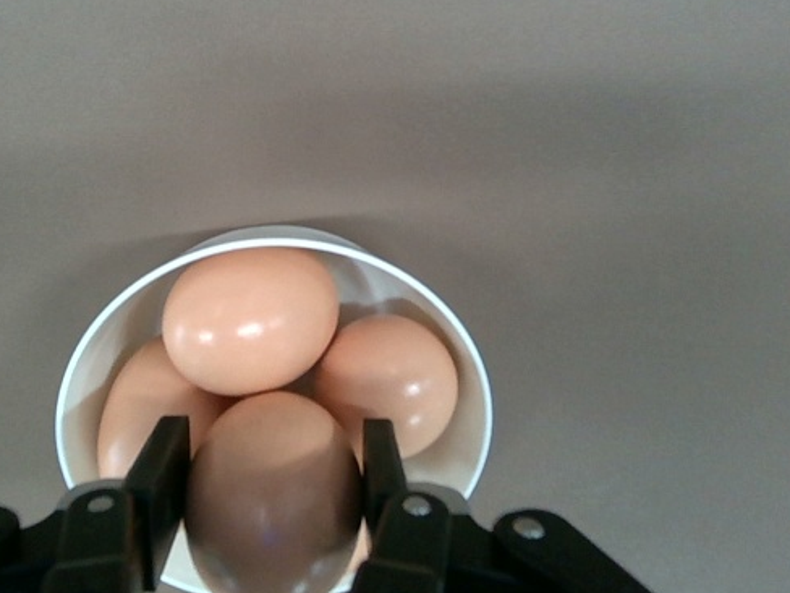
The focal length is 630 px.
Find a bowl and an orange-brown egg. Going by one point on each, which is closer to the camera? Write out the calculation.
Bowl: pixel (374, 285), depth ~ 18.9 cm
Orange-brown egg: pixel (248, 319), depth ~ 15.4 cm
Comparison: 15.4 < 18.9
Closer: orange-brown egg
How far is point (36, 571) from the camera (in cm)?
10.4
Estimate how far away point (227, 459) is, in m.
0.140
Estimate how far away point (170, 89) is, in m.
0.181
